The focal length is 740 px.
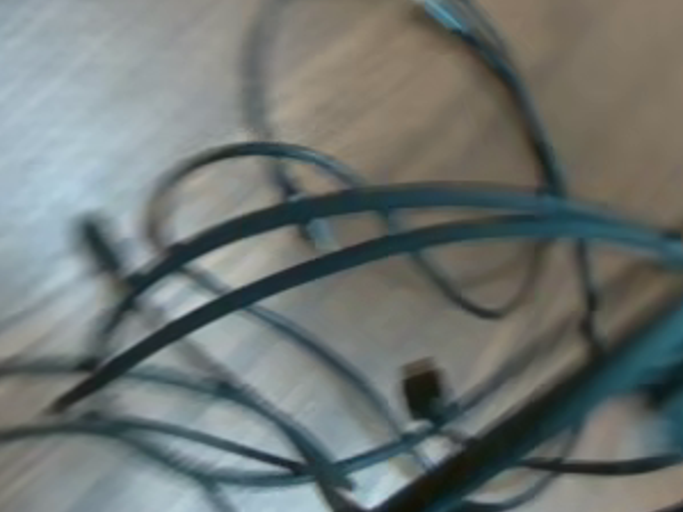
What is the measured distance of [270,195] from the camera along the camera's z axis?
0.335 meters

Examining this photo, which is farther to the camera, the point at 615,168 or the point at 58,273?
the point at 615,168

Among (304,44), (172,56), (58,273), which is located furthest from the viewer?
(304,44)

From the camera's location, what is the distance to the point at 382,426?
1.156 ft

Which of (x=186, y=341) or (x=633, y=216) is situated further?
(x=633, y=216)

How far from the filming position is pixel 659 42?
43.8 cm

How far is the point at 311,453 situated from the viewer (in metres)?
0.338

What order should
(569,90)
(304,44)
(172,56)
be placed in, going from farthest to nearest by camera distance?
(569,90), (304,44), (172,56)

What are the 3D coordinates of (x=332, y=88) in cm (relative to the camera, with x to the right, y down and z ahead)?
(-0.3, -7.8, 34.9)

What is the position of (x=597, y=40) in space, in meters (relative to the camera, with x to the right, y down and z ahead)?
(0.146, -0.123, 0.419)

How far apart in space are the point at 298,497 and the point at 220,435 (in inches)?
1.86

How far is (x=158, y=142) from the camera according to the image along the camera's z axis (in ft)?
1.038

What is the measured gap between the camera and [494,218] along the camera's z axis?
38.5cm

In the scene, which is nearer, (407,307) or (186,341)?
(186,341)

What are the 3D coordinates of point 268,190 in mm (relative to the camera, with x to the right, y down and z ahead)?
(-32, -29, 335)

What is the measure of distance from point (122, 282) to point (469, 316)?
0.169m

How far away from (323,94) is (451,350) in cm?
13.9

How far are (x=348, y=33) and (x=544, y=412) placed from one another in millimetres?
268

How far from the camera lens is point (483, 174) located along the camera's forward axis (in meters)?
0.382

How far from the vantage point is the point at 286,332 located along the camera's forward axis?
0.335 metres

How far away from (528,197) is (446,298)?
0.244 feet

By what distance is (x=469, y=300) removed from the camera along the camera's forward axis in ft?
1.232

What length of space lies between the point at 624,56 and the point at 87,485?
0.361 metres
